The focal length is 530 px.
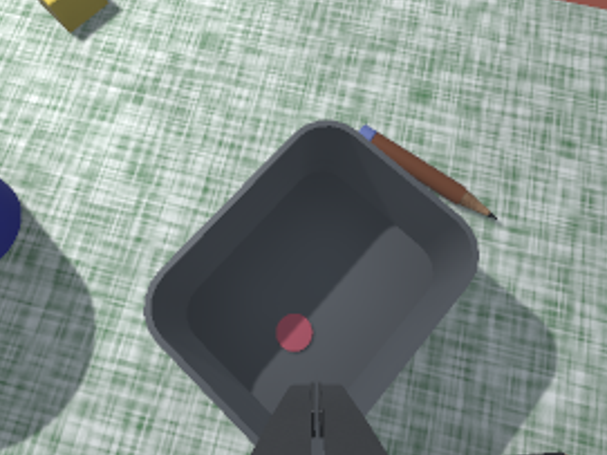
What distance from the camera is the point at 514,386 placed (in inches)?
11.42

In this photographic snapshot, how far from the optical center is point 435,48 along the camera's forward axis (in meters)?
0.33

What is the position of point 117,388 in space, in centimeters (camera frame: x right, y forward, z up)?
(-9.7, 29.0, -8.2)

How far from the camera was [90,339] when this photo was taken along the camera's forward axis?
0.966 feet

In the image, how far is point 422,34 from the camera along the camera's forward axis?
33.0 centimetres

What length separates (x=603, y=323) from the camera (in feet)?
0.97

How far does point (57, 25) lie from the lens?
0.33 metres

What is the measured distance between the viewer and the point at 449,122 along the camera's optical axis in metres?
0.32

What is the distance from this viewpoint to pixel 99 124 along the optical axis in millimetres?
318
